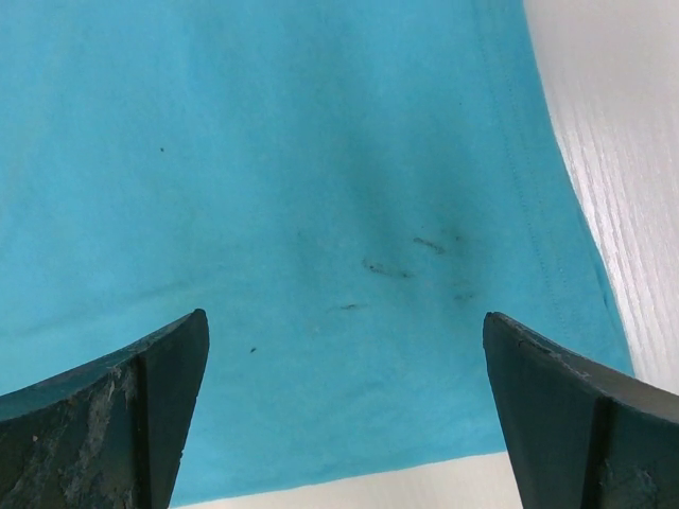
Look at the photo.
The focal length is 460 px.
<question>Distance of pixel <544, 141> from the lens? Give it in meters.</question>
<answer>roughly 0.185 meters</answer>
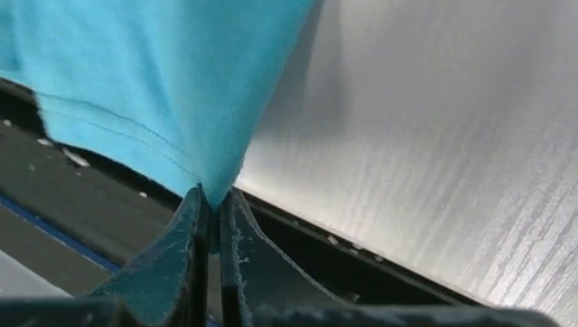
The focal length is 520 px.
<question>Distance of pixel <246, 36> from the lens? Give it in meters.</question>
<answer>roughly 0.125 meters</answer>
